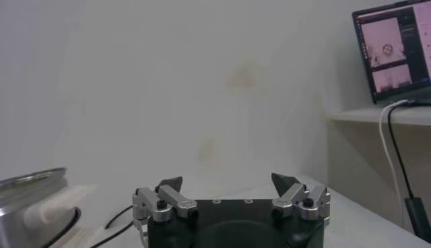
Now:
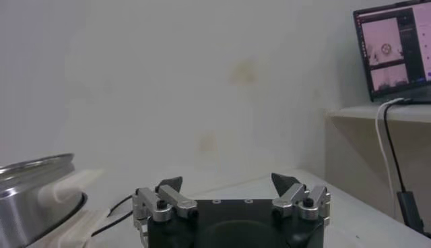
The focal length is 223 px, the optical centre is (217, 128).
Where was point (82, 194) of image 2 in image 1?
[75, 209]
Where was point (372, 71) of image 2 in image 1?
[373, 73]
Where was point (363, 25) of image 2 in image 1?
[363, 26]
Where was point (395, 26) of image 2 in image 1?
[396, 26]
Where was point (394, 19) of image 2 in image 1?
[395, 19]
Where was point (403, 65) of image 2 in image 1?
[406, 65]
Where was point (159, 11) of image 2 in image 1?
[154, 18]
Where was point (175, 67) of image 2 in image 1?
[172, 74]
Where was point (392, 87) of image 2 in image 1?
[395, 89]
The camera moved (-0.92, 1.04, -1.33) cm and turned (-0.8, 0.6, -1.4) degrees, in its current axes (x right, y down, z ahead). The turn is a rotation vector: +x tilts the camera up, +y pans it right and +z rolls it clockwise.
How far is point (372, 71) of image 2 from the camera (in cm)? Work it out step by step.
Same point in image 1: (373, 73)
Lens distortion: small
Corrected for the turn = (373, 73) rotated by (0.8, -0.6, 1.4) degrees = (371, 74)
Disparity in y = 74 - 71 = 3 px, too small to triangulate
Depth ≈ 62.9 cm
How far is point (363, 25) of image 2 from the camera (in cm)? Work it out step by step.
Same point in image 1: (363, 26)
Lens distortion: small
Corrected for the turn = (363, 26) rotated by (0.8, -0.6, 1.4) degrees = (363, 27)
Disparity in y = 27 - 25 = 2 px, too small to triangulate
Depth ≈ 62.9 cm
